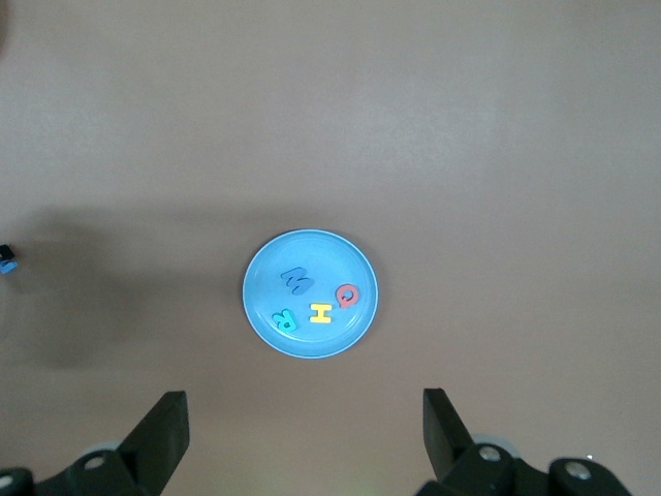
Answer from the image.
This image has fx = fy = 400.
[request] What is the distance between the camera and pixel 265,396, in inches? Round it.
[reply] About 25in.
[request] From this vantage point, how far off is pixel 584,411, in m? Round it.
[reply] 0.65m or so.
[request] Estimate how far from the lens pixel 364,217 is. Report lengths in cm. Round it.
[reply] Pixel 364,217 sits about 59cm away.
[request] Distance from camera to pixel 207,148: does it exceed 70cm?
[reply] no
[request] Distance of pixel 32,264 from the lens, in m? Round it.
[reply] Depth: 0.60m.
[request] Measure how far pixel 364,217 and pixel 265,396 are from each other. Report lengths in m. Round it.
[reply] Roughly 0.33m.
